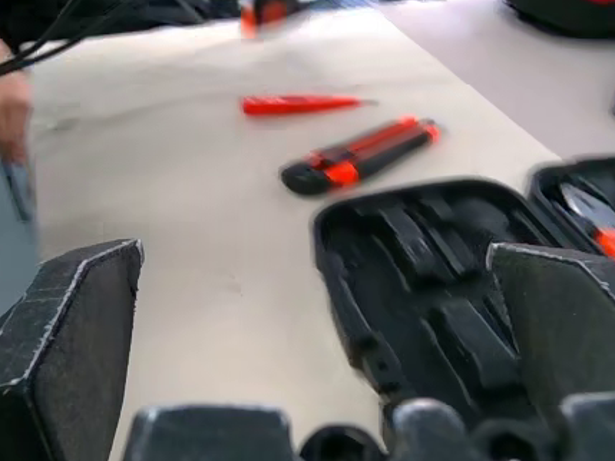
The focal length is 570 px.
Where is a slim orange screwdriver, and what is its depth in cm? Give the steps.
Pixel: (288, 105)
Edge pixels: (242, 105), (361, 105)
Span in the image = 361 − 242 = 119 px
Physical span ≈ 10.2 cm
Distance from the camera = focal length × physical span ÷ span in the image = 570 × 10.2 ÷ 119 = 48.9 cm
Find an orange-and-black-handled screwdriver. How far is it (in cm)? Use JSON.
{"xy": [341, 165], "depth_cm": 38.9}
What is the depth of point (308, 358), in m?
0.281
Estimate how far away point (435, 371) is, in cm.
26.4
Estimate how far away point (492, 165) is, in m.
0.412
